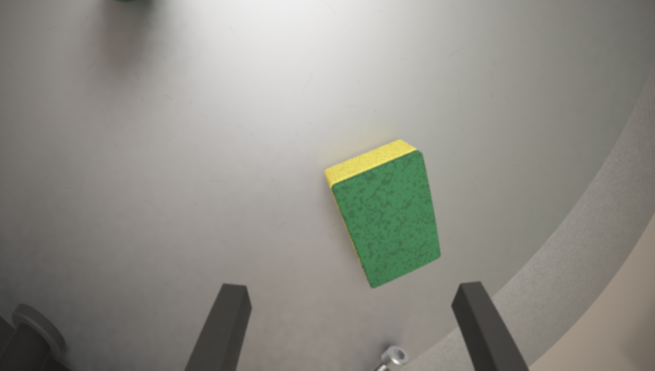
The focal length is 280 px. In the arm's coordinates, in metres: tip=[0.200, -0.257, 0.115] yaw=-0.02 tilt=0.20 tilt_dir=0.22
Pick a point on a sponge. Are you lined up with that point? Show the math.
Sponge: at (387, 210)
Spot straight below the gripper: (314, 186)
Error right in the picture ≈ 0.043 m
Error up in the picture ≈ -0.006 m
Picture right, in the arm's axes = (cos(yaw), sin(yaw)) = (cos(-0.02), sin(-0.02)) = (1.000, -0.020)
Picture up, in the arm's axes = (-sin(yaw), cos(yaw)) = (0.020, 1.000)
Move = error right · picture right + error up · picture up = 0.043 · (1.000, -0.020) + (-0.006) · (0.020, 1.000) = (0.043, -0.007) m
Target = tip + move = (0.200, -0.257) + (0.043, -0.007) = (0.243, -0.264) m
Distance to move = √(0.043² + (-0.007)²) = 0.044 m
Lined up (within 0.02 m)? 0.044 ≥ 0.02, so no
